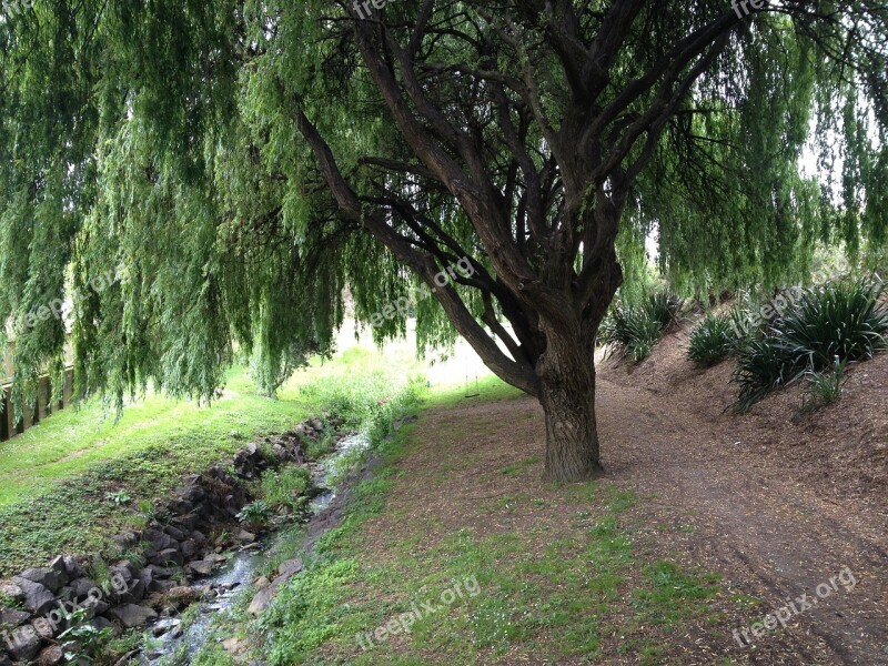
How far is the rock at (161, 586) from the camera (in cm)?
759.4
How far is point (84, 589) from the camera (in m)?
6.79
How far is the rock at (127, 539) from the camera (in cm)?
790.6
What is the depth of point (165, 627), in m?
6.68
